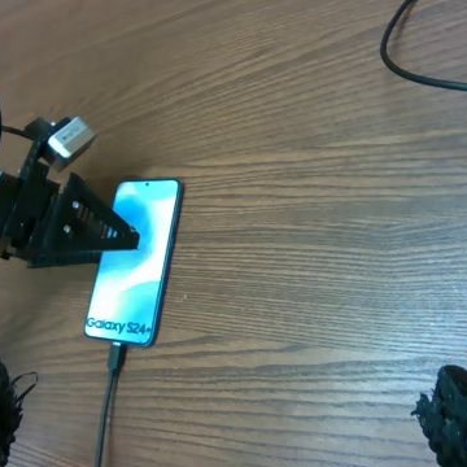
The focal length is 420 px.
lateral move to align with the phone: Left by 0.094m
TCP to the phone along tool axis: 0.272m
